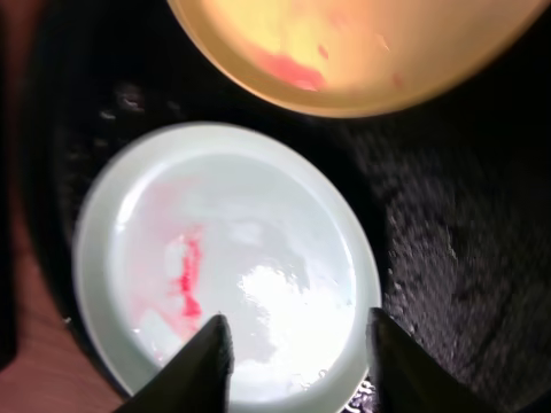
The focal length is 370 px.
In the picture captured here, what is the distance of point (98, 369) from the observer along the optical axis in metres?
0.251

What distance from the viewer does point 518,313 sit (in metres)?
0.178

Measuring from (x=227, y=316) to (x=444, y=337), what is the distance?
0.122 metres

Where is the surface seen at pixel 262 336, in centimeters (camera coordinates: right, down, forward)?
(-0.8, 7.7, 22.0)

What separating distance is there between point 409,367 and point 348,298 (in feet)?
0.458

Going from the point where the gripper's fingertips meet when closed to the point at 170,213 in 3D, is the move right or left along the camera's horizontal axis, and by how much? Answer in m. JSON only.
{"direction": "left", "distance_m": 0.067}

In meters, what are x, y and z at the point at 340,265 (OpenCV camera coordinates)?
(0.035, 0.032, 0.200)

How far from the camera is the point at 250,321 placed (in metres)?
0.221

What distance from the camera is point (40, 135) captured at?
0.257m

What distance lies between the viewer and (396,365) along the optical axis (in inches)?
2.66

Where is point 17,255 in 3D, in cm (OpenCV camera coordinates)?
(-19.4, 3.7, 28.6)

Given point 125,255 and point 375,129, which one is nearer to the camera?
point 375,129

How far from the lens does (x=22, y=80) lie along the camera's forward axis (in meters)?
0.257

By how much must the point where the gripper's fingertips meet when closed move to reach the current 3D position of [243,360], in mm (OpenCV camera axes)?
(-22, 58, 130)

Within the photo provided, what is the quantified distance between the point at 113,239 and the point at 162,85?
10.1 centimetres

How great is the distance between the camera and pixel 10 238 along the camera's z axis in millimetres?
285

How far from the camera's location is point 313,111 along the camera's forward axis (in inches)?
7.37

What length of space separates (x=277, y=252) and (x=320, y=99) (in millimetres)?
86

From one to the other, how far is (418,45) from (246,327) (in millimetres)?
176

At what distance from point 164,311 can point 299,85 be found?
160 millimetres

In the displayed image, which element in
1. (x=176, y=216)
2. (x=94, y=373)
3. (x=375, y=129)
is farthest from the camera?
(x=94, y=373)

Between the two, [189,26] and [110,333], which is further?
[110,333]

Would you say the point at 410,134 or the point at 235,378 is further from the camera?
the point at 235,378

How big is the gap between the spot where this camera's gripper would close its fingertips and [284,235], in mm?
114

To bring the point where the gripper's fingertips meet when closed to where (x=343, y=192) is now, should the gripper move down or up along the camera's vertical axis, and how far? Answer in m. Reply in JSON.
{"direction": "up", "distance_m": 0.042}

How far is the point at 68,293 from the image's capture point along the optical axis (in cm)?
25.4

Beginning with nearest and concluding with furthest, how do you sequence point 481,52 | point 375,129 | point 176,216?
point 481,52 → point 375,129 → point 176,216
